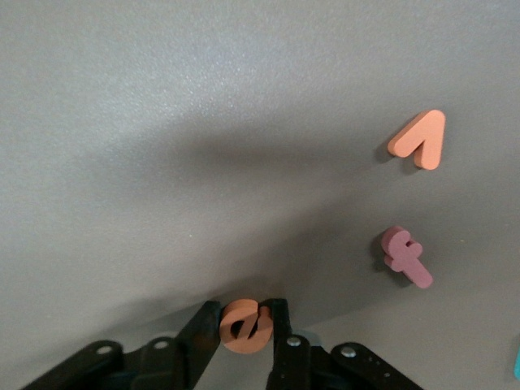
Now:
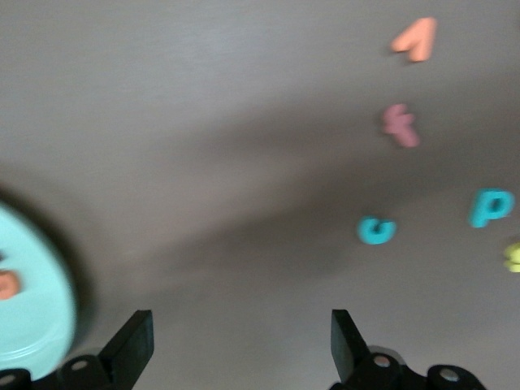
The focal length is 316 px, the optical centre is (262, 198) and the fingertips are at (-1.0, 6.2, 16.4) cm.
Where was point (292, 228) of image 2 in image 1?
out of view
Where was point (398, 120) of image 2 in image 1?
[403, 252]
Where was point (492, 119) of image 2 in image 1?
out of view
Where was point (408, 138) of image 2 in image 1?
[418, 278]
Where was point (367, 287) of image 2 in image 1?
out of view
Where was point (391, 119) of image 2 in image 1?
[392, 252]
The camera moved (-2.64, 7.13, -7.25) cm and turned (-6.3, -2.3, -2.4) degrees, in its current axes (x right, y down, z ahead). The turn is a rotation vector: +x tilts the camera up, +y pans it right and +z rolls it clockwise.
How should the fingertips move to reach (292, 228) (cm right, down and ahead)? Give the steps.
In image 1: out of view, so can't triangulate
Depth ≈ 25.3 cm
Right of the camera = (x - centre x) * depth / focal length = (292 - 262) * 25.3 / 316 = 2.4 cm
Down from the camera = (y - centre y) * depth / focal length = (228 - 198) * 25.3 / 316 = 2.4 cm
From the fingertips = (right, down, depth) - fingertips = (2.4, 2.4, 25.3) - (-1.0, 6.2, 16.4) = (3.4, -3.8, 8.9) cm
Would the fingertips close on that exact spot? no
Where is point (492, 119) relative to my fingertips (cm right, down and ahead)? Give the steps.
In image 1: out of view, so can't triangulate
Depth ≈ 22.7 cm
Right of the camera ≈ 16.8 cm
Down from the camera ≈ -5.8 cm
From the fingertips = (right, down, depth) - fingertips = (16.8, -5.8, 22.7) - (-1.0, 6.2, 16.4) = (17.8, -12.0, 6.3) cm
Would the fingertips close on that exact spot? no
